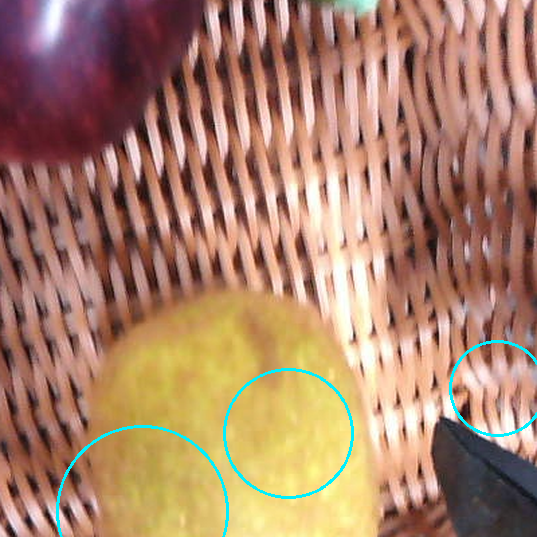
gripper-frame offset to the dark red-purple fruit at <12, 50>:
left: 2.8 cm, up: 7.3 cm and back: 1.4 cm
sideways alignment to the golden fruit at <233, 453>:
right: 0.3 cm
